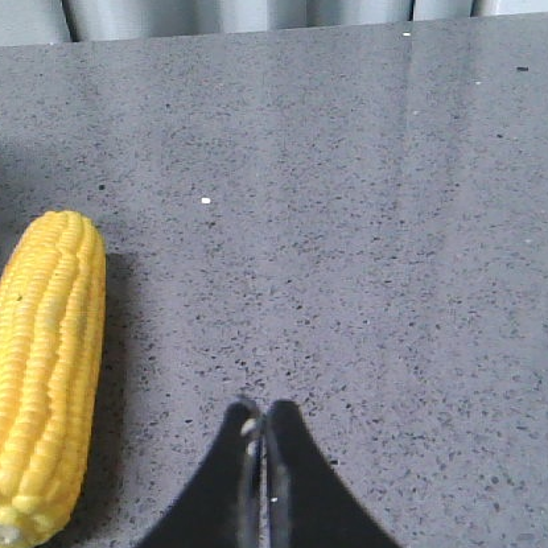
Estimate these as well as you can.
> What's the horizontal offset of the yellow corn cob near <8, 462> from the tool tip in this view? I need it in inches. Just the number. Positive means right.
-3.0
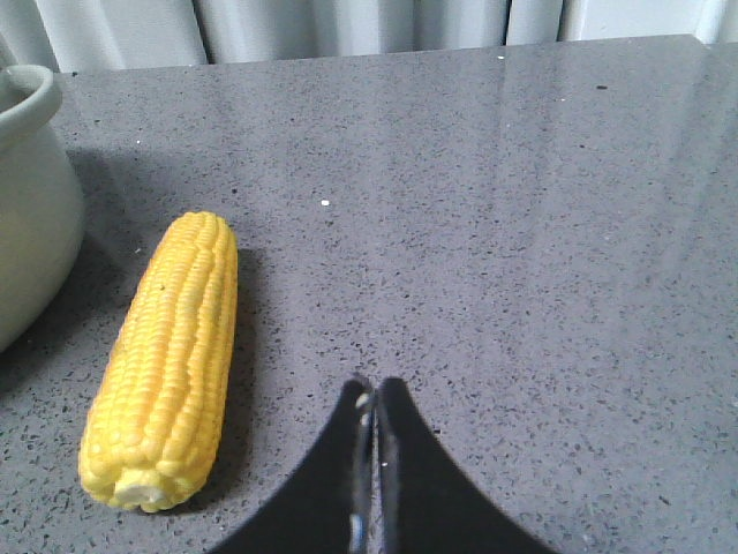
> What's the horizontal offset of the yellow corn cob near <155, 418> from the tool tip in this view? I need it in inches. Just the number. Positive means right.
-3.1
